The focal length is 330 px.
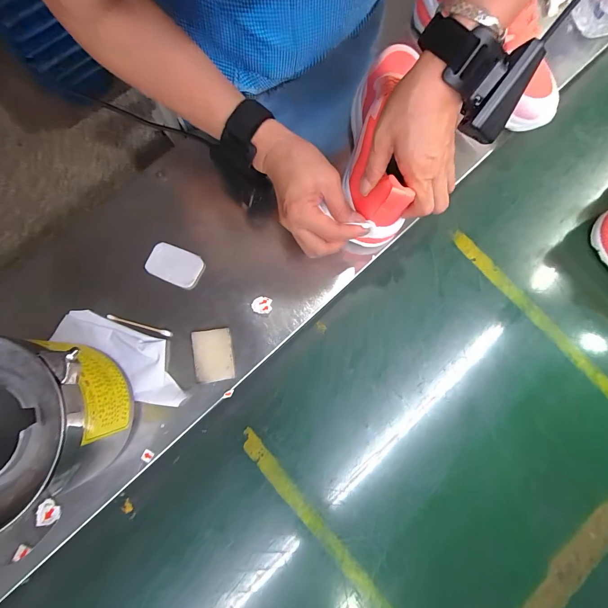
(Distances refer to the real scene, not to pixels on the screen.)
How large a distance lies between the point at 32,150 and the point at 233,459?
1423 mm

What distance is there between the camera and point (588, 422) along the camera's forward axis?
379 millimetres

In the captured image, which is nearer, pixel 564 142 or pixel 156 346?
pixel 156 346

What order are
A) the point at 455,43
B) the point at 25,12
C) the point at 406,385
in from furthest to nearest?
the point at 25,12 > the point at 406,385 > the point at 455,43

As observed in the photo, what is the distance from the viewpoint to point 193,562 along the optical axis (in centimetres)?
34.9

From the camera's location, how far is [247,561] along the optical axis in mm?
349

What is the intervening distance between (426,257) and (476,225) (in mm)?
84

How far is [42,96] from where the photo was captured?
1232 mm

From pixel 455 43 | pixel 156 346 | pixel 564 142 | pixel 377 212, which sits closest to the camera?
pixel 455 43

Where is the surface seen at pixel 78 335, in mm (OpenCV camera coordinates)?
(-239, 33, 351)

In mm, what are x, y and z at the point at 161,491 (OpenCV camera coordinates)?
(-153, 201, 355)

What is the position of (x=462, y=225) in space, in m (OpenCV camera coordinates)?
(0.202, -0.101, 0.423)

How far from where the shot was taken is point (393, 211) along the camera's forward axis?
30.7 cm

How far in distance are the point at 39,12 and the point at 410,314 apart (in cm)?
135.5

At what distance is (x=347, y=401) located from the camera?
37.7 centimetres

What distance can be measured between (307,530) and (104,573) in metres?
0.209

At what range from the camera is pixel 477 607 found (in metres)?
0.339

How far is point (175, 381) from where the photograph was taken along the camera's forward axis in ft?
1.140

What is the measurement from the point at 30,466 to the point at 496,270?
499mm

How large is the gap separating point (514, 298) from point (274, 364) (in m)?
0.303

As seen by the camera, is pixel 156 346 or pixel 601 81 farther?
pixel 601 81

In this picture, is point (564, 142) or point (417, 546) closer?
point (417, 546)

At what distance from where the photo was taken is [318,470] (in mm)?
361
